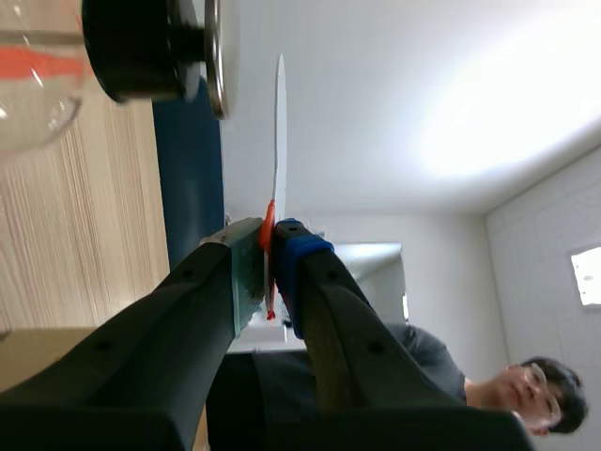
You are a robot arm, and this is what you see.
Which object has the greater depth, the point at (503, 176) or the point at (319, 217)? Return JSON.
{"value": "point at (319, 217)"}
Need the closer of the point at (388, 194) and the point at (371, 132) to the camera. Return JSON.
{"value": "point at (371, 132)"}
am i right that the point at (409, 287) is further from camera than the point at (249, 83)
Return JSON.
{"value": true}
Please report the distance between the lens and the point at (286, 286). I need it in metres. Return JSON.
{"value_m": 0.1}
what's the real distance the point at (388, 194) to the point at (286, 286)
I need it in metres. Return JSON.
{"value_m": 2.3}
